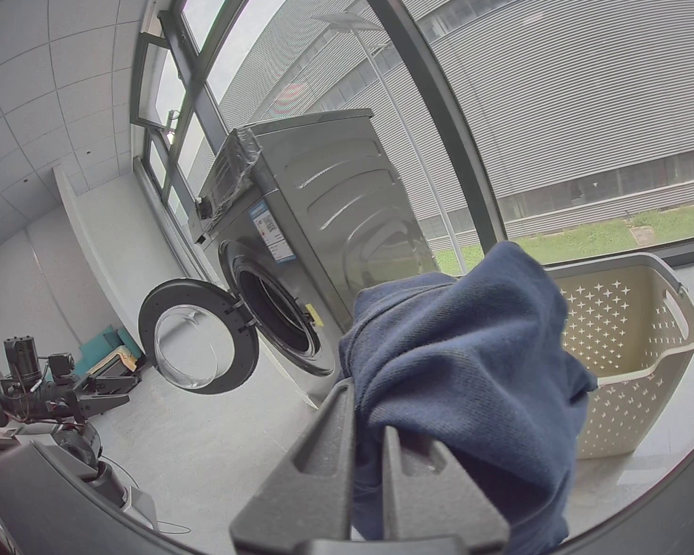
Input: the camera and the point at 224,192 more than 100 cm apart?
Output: Nope
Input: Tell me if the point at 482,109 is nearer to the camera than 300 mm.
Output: Nope
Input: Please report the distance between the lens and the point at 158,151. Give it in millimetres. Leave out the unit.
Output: 2441
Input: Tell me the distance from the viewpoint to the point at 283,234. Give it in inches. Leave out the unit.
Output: 15.2
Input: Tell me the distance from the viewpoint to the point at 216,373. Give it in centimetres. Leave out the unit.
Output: 77.2
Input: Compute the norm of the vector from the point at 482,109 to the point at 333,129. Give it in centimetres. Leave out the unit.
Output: 57.9
